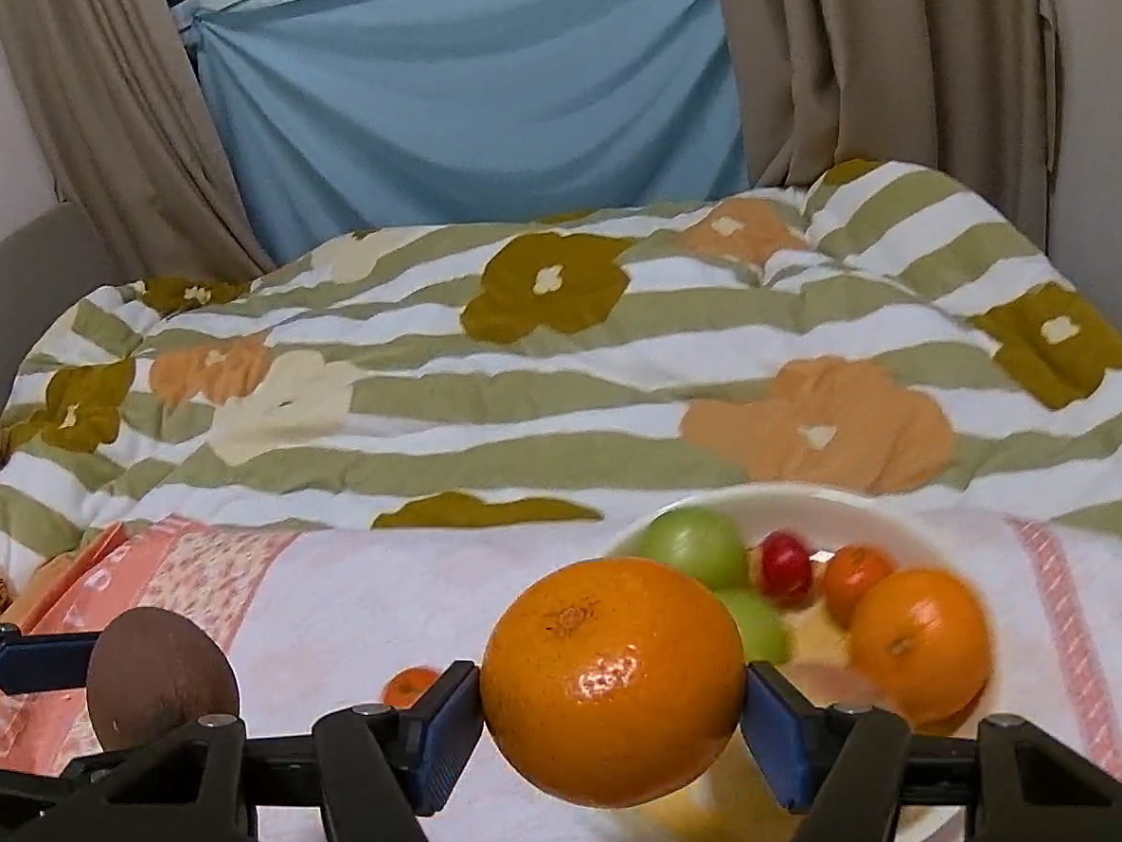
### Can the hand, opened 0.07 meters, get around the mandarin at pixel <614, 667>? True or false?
true

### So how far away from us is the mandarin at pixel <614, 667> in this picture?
0.122 meters

